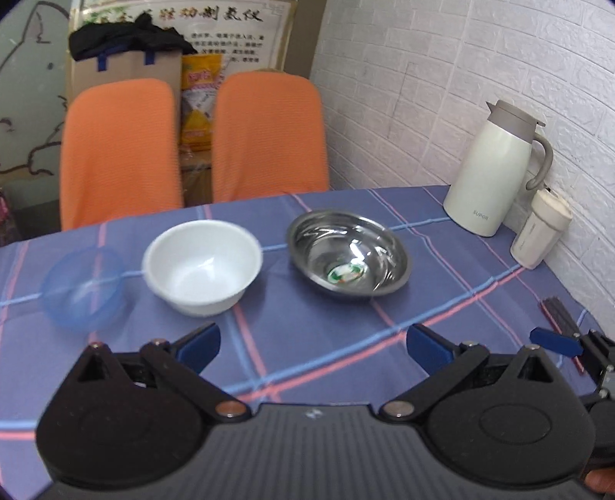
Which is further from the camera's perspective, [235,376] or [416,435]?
[235,376]

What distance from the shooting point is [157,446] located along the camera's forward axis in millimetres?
42

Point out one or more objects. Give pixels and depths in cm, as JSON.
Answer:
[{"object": "white bowl", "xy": [201, 265], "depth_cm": 29.8}, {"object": "steel bowl", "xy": [348, 257], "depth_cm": 34.3}, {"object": "translucent blue bowl", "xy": [82, 288], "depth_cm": 23.9}]

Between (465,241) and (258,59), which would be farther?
(258,59)

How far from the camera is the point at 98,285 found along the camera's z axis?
24.8cm

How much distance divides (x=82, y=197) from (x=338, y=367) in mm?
778

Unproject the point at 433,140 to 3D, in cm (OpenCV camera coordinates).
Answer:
(30.8, -30.2, 67.2)

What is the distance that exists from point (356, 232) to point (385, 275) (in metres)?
0.068

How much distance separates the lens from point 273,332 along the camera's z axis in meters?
0.264

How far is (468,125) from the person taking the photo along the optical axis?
0.568 meters

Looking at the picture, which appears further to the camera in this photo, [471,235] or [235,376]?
[471,235]

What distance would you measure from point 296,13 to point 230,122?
699mm

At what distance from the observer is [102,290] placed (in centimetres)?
24.6

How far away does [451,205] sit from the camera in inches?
20.19

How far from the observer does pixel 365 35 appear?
77.3cm

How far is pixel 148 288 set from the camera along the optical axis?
0.266 meters

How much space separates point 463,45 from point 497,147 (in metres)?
0.344

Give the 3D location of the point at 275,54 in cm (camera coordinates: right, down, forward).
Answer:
(-18.4, -87.9, 102.4)
